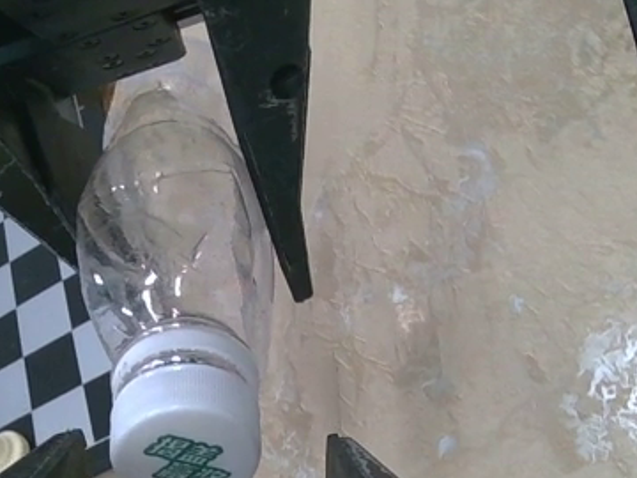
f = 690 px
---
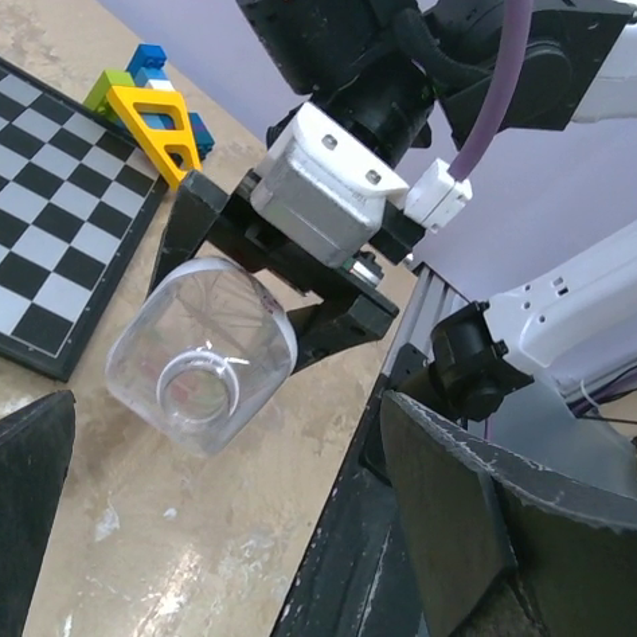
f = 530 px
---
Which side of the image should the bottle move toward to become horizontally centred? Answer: right
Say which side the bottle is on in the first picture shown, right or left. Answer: left
